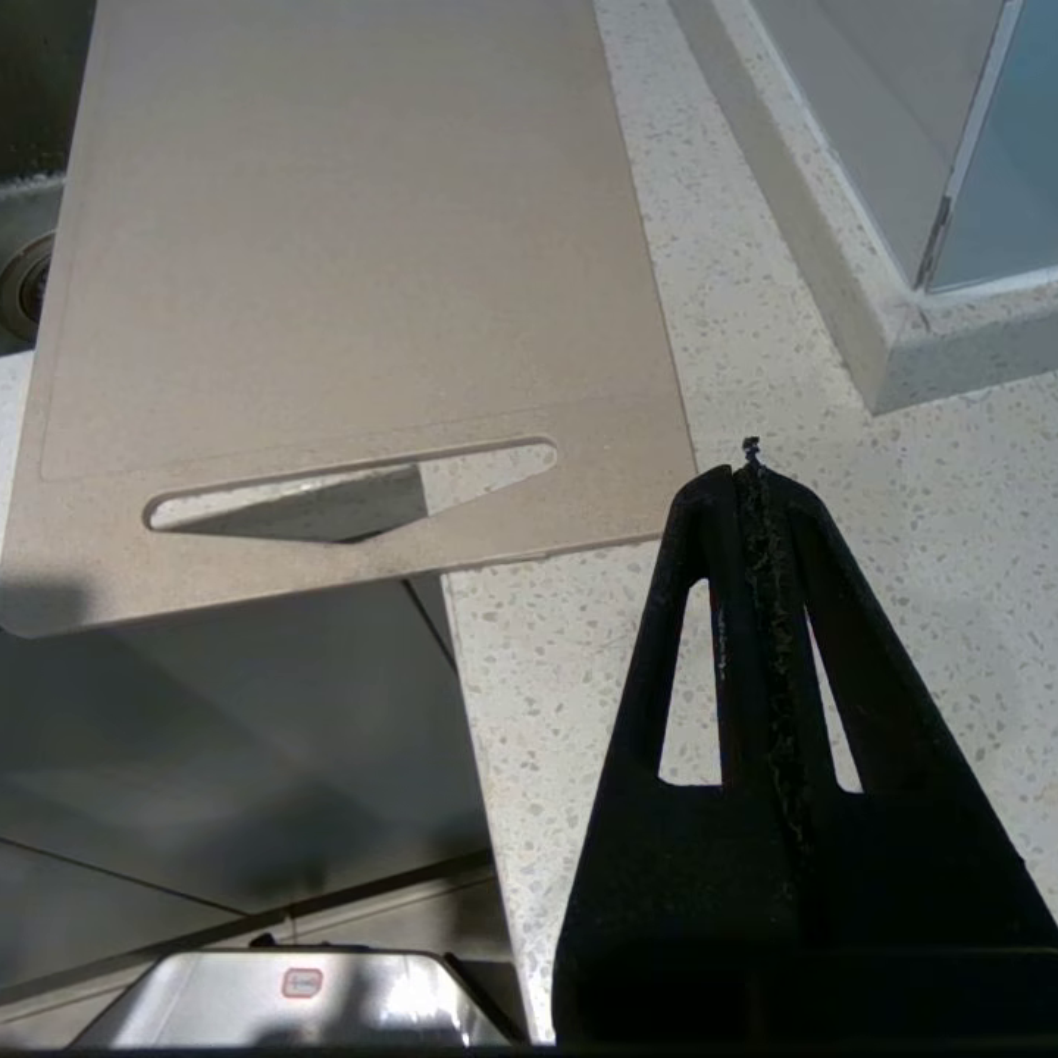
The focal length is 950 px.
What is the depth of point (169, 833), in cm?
67.0
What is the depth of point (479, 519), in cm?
34.6
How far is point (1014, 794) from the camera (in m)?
0.28
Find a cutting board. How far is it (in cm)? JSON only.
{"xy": [353, 299], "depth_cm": 40.9}
